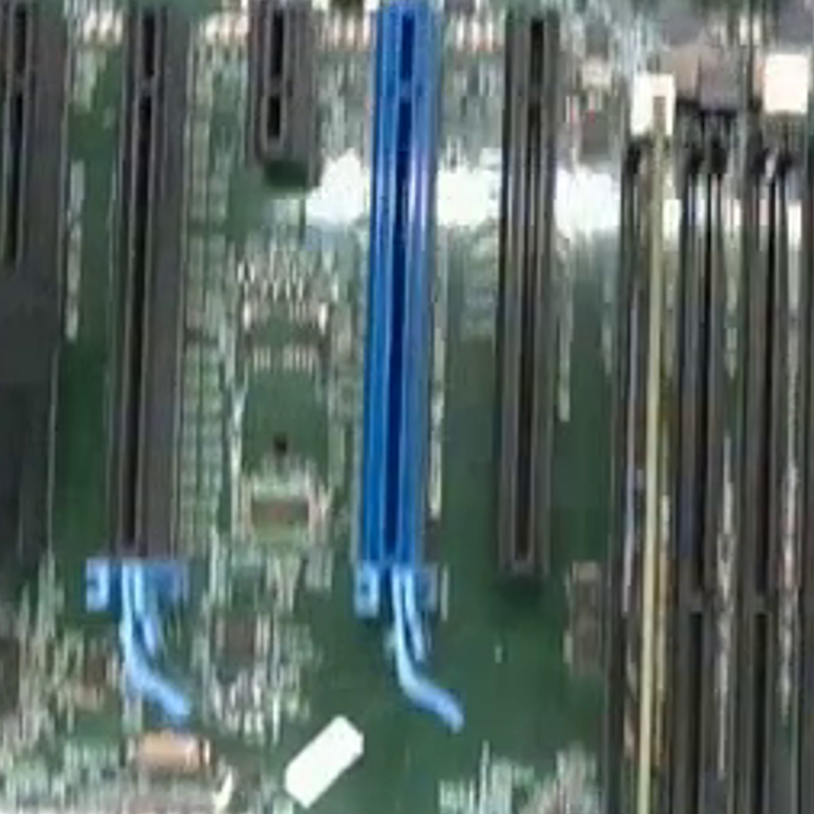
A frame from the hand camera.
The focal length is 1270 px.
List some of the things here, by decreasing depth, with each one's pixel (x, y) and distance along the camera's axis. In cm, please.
1. black expansion slot: [526, 368]; 20.5 cm
2. black expansion slot: [159, 40]; 20.0 cm

